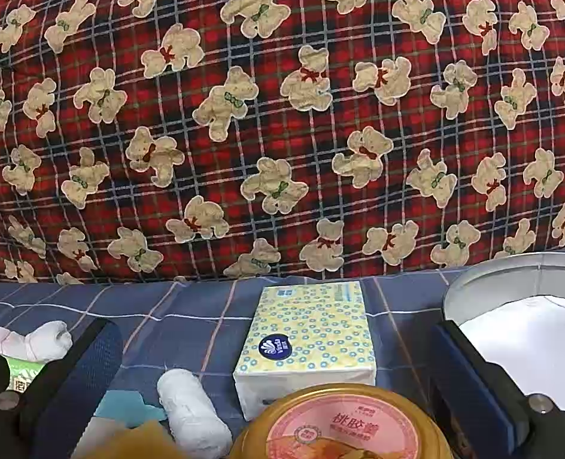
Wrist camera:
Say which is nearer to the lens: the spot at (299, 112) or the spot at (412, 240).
the spot at (299, 112)

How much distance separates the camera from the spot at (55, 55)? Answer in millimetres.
361 mm

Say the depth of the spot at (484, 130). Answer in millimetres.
415 mm

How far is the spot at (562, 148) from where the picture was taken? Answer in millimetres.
409 mm

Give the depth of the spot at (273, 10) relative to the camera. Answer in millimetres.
353 mm

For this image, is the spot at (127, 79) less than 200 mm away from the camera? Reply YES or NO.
NO

